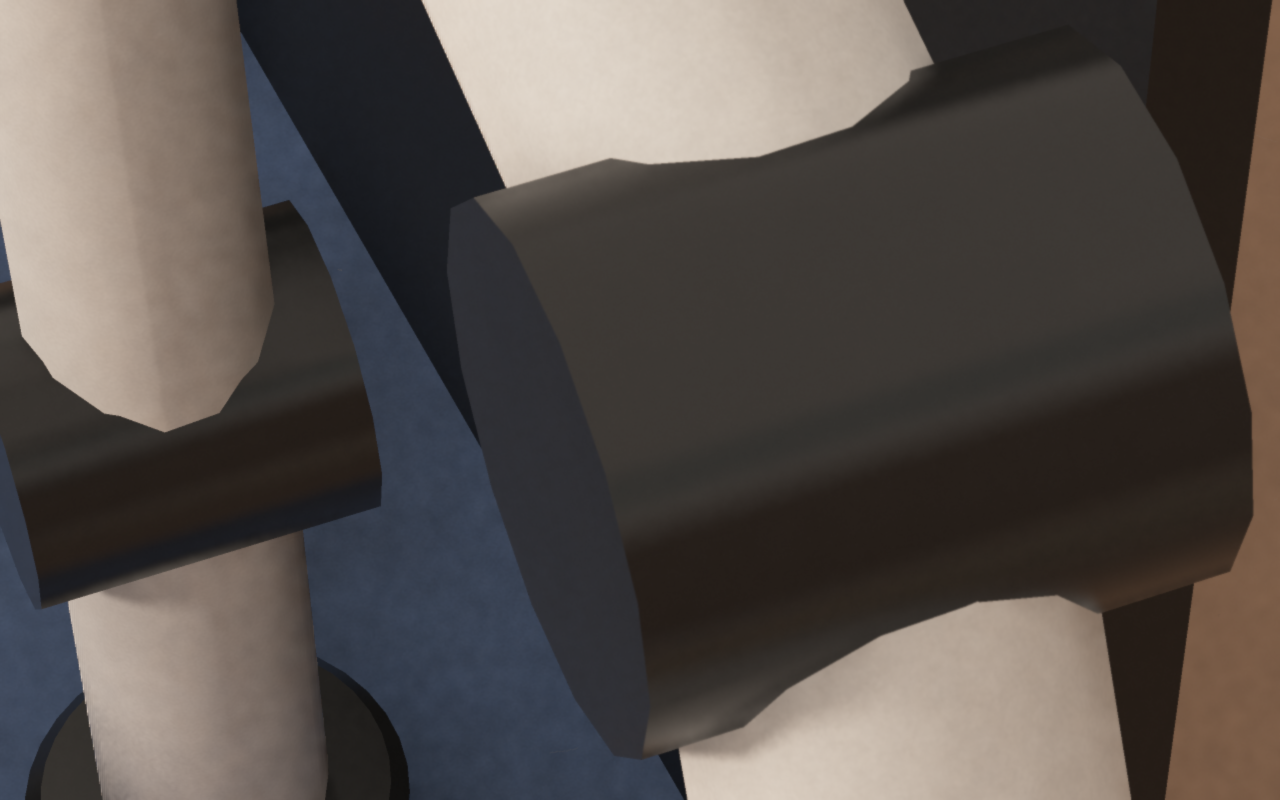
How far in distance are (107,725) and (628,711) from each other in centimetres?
51.3

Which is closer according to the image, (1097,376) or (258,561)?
(1097,376)

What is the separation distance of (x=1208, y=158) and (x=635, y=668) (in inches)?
9.32

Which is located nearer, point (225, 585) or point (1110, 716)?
point (1110, 716)

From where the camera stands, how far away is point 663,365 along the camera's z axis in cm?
50.6

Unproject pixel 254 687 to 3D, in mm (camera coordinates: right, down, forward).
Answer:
(-81, 60, 1009)

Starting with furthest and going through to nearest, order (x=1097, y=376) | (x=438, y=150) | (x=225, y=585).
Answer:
1. (x=438, y=150)
2. (x=225, y=585)
3. (x=1097, y=376)

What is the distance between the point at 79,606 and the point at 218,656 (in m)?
0.031

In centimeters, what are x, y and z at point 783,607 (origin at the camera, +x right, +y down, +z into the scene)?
(1.5, 2.2, 51.3)

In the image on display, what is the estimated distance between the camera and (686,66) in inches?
20.75

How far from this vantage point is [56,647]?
1140 millimetres

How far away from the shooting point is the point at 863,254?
1.679 feet

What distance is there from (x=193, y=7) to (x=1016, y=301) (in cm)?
37.4

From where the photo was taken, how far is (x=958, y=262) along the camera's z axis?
51.3 cm

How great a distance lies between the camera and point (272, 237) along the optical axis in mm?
952

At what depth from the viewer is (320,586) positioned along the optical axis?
1.151 metres

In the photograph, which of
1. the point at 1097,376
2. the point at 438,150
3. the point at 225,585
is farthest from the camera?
the point at 438,150

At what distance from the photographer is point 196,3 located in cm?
86.2

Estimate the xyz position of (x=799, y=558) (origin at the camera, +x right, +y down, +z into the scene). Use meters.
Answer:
(0.017, 0.017, 0.509)

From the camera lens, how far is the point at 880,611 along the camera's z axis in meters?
0.518

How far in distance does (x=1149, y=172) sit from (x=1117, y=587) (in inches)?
1.88

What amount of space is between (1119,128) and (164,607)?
0.485 metres
